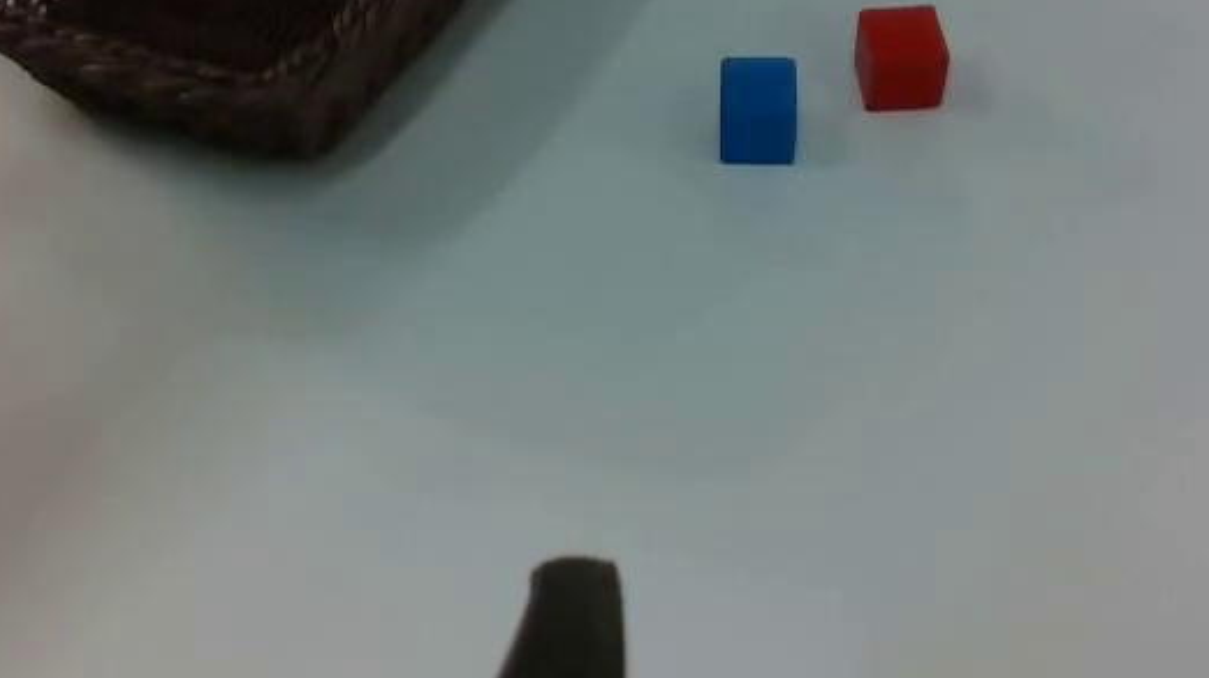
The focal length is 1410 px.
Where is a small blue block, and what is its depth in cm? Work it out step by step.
Position in the image: (756, 84)
Opposite edges: (759, 59), (759, 163)
Apparent span = 163 − 59 = 104 px
Actual span ≈ 3.9 cm
Depth = focal length × actual span ÷ apparent span = 1410 × 3.9 ÷ 104 = 52.9 cm
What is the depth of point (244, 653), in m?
0.418
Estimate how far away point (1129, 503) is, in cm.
43.3
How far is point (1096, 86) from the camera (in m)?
0.553
